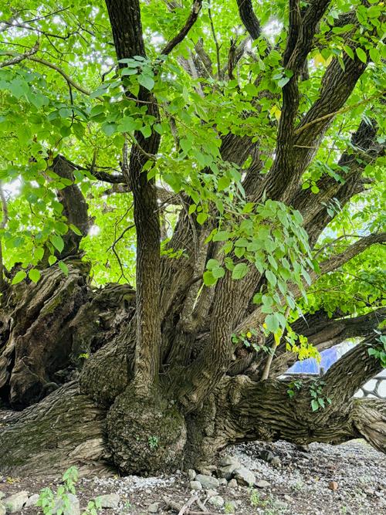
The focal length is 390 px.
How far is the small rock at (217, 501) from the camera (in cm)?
309.4
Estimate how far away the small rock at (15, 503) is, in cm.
264.6
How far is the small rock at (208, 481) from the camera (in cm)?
346.9
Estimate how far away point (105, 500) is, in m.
2.857
